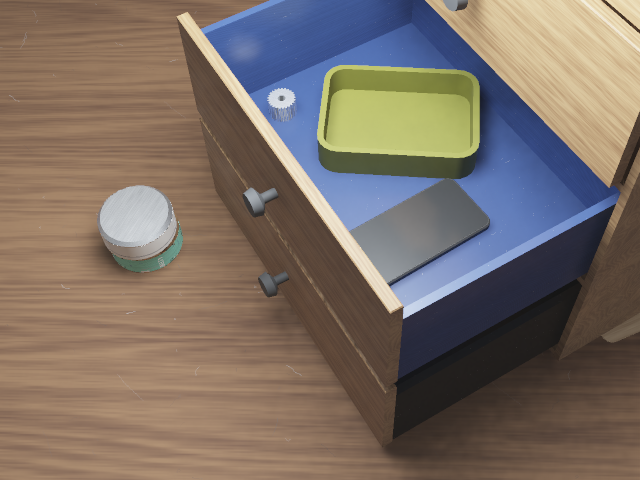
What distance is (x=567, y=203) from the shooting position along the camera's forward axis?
0.857 meters

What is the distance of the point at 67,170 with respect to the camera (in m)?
1.105

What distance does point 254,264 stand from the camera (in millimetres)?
1016

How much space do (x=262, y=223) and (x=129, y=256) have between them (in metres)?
0.170

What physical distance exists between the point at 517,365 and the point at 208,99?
0.423 meters

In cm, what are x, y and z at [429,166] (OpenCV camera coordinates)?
(10.9, -7.3, 86.6)

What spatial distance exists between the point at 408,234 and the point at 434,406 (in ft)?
0.589

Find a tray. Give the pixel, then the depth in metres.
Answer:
(399, 121), 0.920 metres

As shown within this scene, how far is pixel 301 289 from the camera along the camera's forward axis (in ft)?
2.895

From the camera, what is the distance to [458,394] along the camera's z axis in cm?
88.6

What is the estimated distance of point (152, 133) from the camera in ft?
3.722

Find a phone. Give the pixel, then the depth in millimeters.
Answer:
[420, 230], 835 millimeters

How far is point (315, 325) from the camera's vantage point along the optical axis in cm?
90.0

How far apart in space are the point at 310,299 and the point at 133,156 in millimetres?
376

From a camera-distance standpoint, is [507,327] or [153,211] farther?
[153,211]

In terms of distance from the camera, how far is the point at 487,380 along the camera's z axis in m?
0.902

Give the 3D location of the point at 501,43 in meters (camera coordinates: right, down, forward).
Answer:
(0.153, -0.165, 0.733)

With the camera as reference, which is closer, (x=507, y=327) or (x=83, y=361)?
(x=507, y=327)

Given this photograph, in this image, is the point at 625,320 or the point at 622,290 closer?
the point at 622,290
